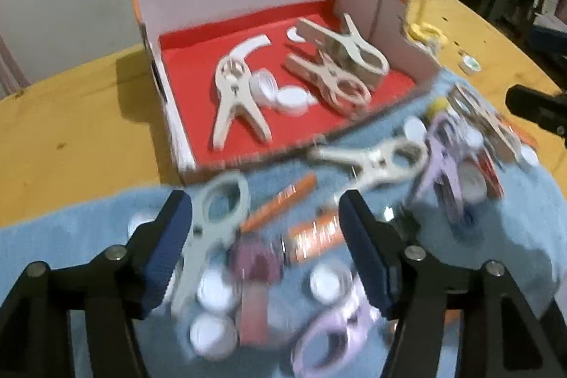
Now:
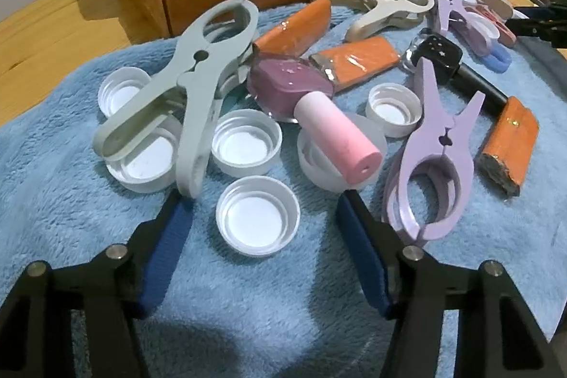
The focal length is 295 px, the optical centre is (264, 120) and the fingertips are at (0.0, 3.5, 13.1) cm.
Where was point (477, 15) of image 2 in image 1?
[471, 168]
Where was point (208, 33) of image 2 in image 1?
[208, 206]
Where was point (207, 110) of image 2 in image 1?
[197, 274]
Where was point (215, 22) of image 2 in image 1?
[215, 195]
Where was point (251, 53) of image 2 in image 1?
[234, 236]
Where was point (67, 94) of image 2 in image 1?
[107, 212]
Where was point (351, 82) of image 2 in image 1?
[305, 259]
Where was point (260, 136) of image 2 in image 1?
[227, 290]
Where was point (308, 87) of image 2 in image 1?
[256, 277]
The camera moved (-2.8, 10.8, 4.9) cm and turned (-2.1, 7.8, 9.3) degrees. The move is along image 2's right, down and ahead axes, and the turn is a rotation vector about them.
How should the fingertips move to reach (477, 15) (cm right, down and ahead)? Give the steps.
Match in image 1: (471, 168)
Lens distortion: too large to triangulate
Depth ≈ 21.5 cm
Right of the camera ≈ 20.4 cm
Down from the camera ≈ -10.0 cm
From the fingertips = (right, down, depth) − fingertips = (20.4, -10.0, 21.5) − (0.0, 3.5, 13.1) = (20.4, -13.5, 8.4) cm
Is that point where the fingertips would close? no
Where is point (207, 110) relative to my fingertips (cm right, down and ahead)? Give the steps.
Match in image 1: (197, 274)
Lens distortion: too large to triangulate
Depth ≈ 11.6 cm
Right of the camera = (x − centre x) × depth ÷ focal length = (207 − 264) × 11.6 ÷ 295 = -2.2 cm
Down from the camera = (y − centre y) × depth ÷ focal length = (110 − 120) × 11.6 ÷ 295 = -0.4 cm
From the fingertips = (right, down, depth) − fingertips = (-2.2, -0.4, 11.6) − (0.0, 3.5, 13.1) = (-2.2, -3.9, -1.5) cm
Is that point where the fingertips would close? no
